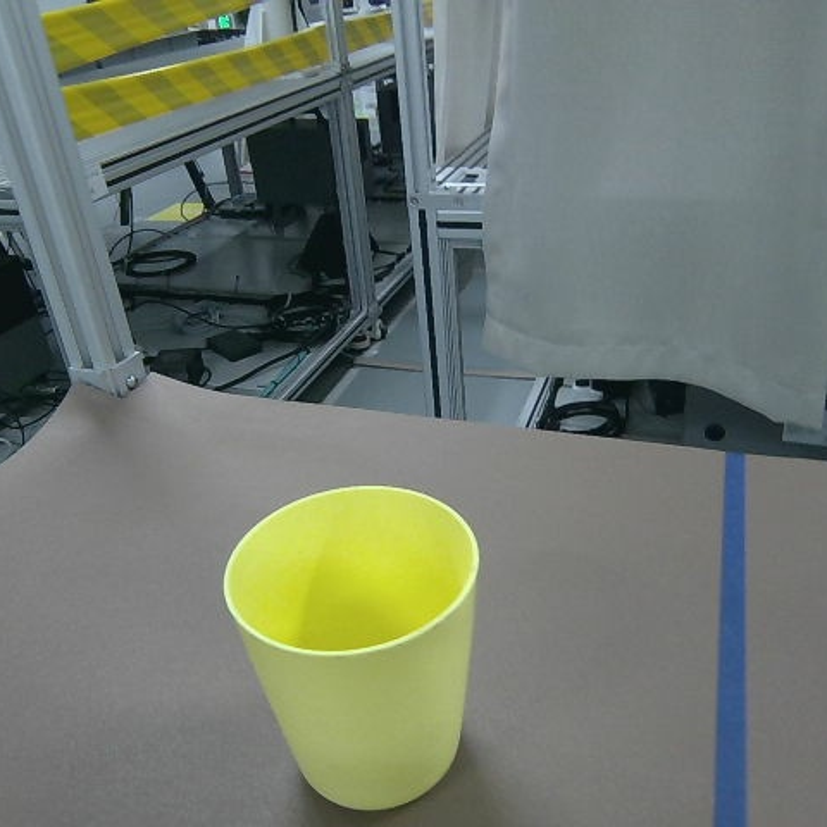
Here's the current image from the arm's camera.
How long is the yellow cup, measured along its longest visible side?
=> 4in.
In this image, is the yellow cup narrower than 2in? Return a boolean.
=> False
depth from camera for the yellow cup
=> 11in.
